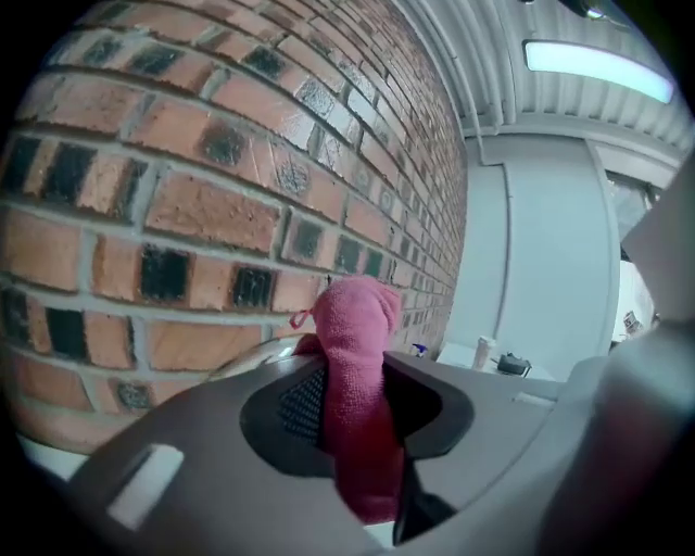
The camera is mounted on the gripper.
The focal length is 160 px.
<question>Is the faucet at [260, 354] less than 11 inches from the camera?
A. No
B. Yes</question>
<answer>B. Yes</answer>
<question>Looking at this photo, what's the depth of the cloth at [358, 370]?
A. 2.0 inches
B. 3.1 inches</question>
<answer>B. 3.1 inches</answer>
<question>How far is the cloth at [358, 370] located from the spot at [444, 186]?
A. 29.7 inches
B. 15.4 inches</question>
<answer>A. 29.7 inches</answer>
